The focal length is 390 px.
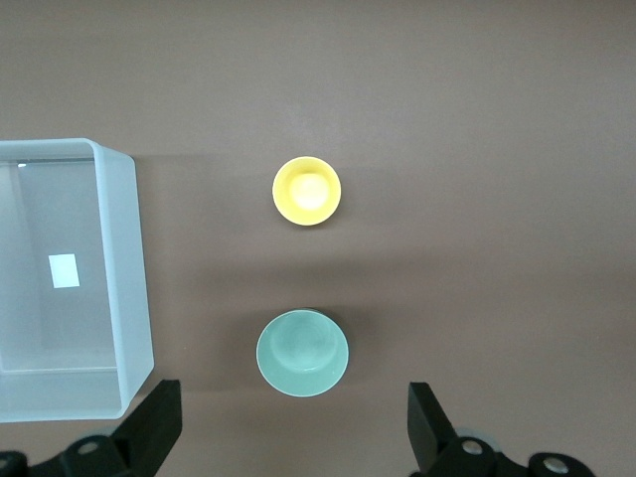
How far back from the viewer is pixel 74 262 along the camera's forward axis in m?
0.525

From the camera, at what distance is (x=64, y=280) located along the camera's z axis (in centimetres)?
52.9

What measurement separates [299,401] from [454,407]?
0.229 metres

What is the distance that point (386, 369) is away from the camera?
0.555m

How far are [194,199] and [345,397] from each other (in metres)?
0.353

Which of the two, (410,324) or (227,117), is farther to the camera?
(410,324)

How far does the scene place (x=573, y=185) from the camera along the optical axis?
51.7cm

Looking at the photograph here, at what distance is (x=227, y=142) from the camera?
0.506 m

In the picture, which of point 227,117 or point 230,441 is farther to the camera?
point 230,441

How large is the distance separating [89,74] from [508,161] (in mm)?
559

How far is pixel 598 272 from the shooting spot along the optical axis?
0.536 metres

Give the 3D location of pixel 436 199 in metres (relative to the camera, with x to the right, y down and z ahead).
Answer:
(0.156, -0.059, 0.519)

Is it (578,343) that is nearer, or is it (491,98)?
(491,98)

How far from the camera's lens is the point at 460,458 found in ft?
0.326

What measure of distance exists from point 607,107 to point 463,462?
1.900ft

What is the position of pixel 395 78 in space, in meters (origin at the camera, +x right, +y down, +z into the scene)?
(0.095, -0.213, 0.495)

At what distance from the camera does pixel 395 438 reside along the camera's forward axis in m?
0.572
